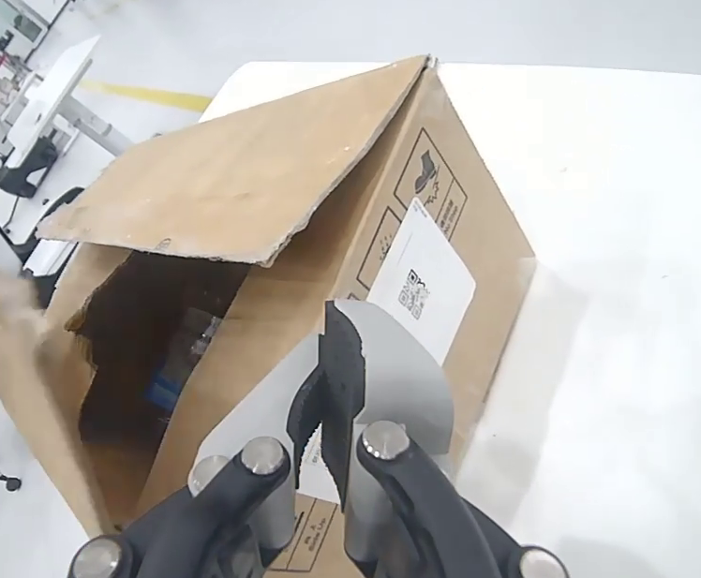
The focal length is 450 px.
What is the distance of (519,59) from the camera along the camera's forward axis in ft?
4.189

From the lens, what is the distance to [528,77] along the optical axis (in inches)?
14.79

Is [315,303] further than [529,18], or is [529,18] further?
[529,18]

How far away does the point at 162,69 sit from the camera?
314.4 centimetres

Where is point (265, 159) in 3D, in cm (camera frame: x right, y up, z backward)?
(-3.8, 5.7, -20.5)

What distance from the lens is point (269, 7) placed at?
8.229 feet

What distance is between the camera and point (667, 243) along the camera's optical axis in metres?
0.257

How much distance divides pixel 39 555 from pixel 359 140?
2056 mm

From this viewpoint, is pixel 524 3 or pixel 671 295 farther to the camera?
pixel 524 3

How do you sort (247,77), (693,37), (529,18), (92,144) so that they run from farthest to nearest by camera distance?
1. (92,144)
2. (529,18)
3. (693,37)
4. (247,77)

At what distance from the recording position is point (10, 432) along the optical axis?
2084 millimetres

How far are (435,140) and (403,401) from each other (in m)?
0.135

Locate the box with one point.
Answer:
[233, 178]

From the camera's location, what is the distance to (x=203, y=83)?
2555 millimetres

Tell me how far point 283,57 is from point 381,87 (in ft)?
7.190

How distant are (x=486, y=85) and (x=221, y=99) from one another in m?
0.514

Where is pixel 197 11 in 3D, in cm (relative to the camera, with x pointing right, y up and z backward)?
(-109.4, 196.5, -328.7)

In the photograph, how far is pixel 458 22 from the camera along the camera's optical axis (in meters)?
1.515
